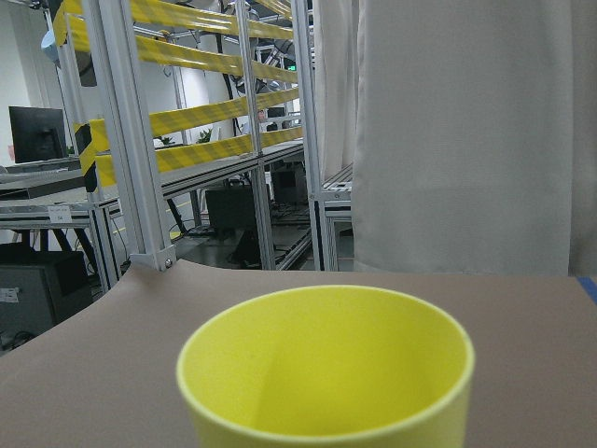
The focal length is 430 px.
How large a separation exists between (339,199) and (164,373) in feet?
2.44

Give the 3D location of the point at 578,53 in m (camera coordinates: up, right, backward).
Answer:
(0.307, 0.500, -0.767)

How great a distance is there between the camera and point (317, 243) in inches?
40.35

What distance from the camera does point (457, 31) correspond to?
2.666 feet

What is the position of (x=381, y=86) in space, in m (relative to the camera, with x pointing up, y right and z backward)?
(0.283, 0.167, -0.877)

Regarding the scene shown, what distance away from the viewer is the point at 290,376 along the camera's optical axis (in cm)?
15.3

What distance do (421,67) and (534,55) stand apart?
0.20 m

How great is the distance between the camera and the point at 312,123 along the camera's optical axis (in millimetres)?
950

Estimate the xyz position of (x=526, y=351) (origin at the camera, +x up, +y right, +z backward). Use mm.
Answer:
(-75, 136, -258)

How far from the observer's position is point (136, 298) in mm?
383

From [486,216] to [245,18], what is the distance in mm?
1606

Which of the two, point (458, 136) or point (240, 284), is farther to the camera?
point (458, 136)

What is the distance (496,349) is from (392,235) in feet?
2.27

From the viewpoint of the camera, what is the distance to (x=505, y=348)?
0.26 meters

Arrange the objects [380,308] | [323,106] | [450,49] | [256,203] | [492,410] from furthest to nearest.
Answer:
1. [256,203]
2. [323,106]
3. [450,49]
4. [492,410]
5. [380,308]

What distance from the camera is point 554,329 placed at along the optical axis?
10.88 inches

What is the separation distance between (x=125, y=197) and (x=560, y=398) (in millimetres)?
369

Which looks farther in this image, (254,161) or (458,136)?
(254,161)

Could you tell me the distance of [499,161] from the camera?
0.84 metres

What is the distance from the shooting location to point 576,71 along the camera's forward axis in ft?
2.54

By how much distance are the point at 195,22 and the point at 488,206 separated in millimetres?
1400

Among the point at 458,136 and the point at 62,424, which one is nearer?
the point at 62,424

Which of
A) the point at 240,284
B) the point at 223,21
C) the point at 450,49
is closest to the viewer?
the point at 240,284
